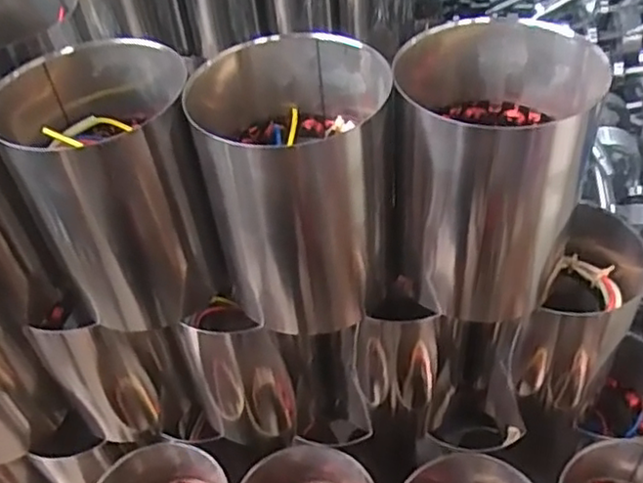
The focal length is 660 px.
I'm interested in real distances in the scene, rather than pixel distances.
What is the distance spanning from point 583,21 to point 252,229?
30.97 inches

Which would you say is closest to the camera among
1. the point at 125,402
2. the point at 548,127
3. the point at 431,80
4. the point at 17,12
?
the point at 548,127

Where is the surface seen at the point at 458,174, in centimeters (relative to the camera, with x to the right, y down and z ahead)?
(8.4, -4.1, 40.1)

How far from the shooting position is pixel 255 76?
17.42 inches

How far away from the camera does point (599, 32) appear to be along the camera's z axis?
37.93 inches

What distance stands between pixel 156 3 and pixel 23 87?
665 mm

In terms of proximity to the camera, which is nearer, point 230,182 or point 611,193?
point 230,182

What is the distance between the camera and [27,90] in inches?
16.77

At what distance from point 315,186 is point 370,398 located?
23.8 cm

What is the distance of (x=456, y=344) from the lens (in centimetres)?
52.5

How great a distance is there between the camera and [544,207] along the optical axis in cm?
41.1

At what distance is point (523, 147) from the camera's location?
1.236 ft

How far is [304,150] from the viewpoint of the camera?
37.8 centimetres

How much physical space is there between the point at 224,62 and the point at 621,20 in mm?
737

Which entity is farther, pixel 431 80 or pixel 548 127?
pixel 431 80

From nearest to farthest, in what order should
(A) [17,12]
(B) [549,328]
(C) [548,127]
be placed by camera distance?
(C) [548,127], (B) [549,328], (A) [17,12]

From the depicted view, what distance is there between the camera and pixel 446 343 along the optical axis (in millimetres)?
518

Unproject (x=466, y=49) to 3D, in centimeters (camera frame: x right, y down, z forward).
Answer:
(9.4, -12.5, 42.6)

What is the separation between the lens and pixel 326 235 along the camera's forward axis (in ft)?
1.425

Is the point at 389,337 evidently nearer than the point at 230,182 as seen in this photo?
No

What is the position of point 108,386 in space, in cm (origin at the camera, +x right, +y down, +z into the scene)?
(-19.5, 13.3, 60.4)

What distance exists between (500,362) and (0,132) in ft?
1.348

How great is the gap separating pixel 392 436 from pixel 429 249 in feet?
0.855
